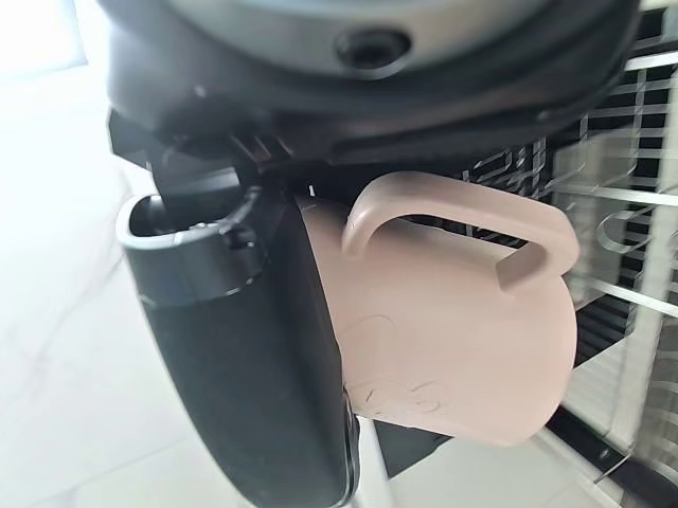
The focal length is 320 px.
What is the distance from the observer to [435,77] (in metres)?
0.046

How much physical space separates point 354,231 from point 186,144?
0.047 metres

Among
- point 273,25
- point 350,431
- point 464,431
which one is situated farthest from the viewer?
point 464,431

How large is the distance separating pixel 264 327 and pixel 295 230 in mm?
19

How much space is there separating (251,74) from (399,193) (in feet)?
0.154

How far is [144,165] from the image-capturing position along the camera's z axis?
57 millimetres

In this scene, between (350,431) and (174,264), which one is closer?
(174,264)

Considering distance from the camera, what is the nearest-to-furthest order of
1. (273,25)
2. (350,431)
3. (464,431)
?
(273,25)
(350,431)
(464,431)

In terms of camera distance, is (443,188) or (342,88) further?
(443,188)

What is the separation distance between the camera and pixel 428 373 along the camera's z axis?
0.106 m

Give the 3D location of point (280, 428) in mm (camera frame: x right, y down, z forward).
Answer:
(-12, 32, 64)

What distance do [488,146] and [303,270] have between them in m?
0.041

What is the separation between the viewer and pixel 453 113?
0.049 m

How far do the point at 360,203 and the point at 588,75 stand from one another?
0.170 feet

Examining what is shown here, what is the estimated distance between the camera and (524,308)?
0.109m

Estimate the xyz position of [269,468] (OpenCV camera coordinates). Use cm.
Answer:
(-1.4, 4.3, 6.7)

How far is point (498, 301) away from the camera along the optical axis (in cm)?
10.8

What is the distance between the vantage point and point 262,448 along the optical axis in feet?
0.212

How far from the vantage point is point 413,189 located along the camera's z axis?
3.22 inches

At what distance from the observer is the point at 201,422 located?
0.202ft

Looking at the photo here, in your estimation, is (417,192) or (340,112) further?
(417,192)

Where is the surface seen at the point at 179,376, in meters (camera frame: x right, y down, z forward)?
(-0.029, 0.020, 0.058)

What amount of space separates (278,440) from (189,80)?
6.5cm
